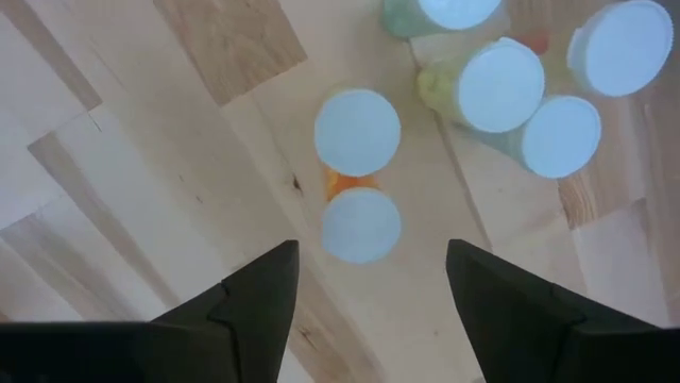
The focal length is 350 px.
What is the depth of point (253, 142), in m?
0.164
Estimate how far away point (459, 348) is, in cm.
21.5
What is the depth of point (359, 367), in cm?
21.4
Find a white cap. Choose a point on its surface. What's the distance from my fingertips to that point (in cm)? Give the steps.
Where the fingertips would meet: pixel (376, 252), depth ≈ 10.9 cm
White cap: pixel (357, 126), depth ≈ 10.3 cm
Forward = object depth − fingertip depth = 10.3 − 10.9 = -0.6 cm
Right of the fingertips ≈ -0.6 cm
Down from the fingertips ≈ -3.9 cm
Total distance = √(forward² + right² + down²) = √((-0.6)² + (-0.6)² + (-3.9)²) = 4.0 cm
